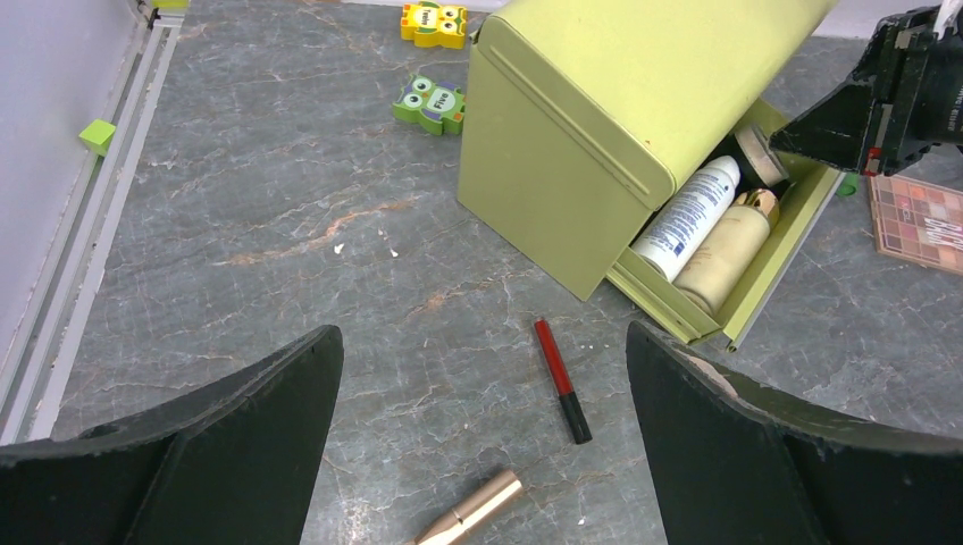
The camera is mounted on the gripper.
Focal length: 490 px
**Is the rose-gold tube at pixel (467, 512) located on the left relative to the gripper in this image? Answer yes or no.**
Yes.

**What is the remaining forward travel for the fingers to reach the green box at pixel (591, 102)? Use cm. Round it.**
16cm.

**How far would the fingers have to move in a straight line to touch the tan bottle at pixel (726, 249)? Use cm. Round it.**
32cm.

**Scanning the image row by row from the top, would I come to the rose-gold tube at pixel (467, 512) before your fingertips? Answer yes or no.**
No.

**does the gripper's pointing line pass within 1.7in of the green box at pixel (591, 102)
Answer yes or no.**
No.

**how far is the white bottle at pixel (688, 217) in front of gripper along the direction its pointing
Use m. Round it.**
0.21m.

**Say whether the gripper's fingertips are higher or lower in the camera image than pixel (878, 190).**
Lower.

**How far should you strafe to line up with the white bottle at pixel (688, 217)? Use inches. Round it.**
7in right.

